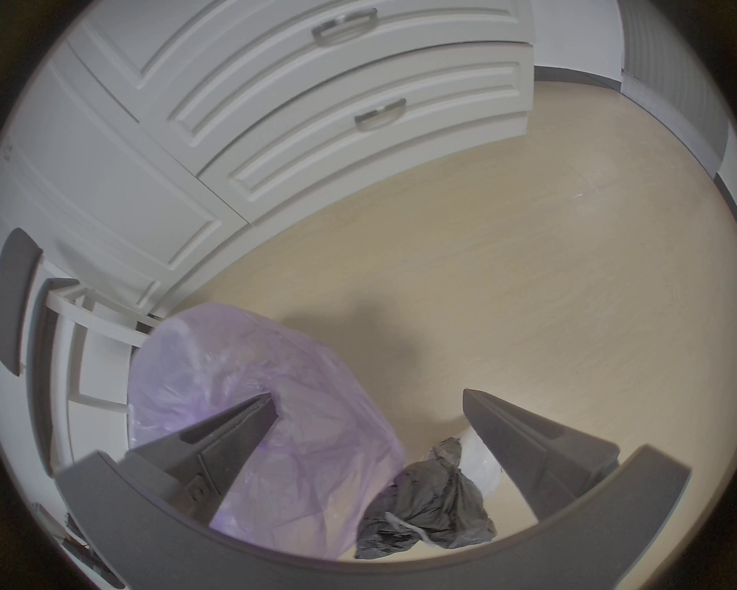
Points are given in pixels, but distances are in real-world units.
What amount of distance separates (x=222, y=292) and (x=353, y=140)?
1.838 feet

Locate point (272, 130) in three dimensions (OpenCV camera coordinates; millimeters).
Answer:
(-184, -315, 289)

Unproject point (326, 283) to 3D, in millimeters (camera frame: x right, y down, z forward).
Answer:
(-82, -24, 392)

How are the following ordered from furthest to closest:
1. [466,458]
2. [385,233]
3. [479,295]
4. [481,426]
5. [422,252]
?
[385,233] → [422,252] → [479,295] → [466,458] → [481,426]

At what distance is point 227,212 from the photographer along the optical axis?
41.1cm

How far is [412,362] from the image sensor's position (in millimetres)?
278

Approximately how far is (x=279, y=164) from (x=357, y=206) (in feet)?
0.664

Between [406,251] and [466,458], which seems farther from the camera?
[406,251]

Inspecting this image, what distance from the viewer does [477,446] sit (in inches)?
6.43

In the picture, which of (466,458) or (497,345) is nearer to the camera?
(466,458)

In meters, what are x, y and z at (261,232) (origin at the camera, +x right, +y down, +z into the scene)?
(-0.304, -0.178, 0.510)

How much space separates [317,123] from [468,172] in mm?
339

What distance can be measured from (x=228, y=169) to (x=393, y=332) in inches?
18.38

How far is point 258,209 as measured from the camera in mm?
436

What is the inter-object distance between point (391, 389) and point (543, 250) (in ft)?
1.101

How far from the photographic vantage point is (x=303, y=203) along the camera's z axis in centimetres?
46.7

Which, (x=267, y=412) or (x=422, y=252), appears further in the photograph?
(x=422, y=252)

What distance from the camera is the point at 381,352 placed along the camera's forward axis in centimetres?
30.1

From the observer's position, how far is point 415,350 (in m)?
0.283

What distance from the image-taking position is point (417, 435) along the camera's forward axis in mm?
233

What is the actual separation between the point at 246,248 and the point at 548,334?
0.732 meters

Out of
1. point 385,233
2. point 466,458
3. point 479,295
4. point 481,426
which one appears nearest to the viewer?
point 481,426

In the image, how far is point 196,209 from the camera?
36.9 centimetres
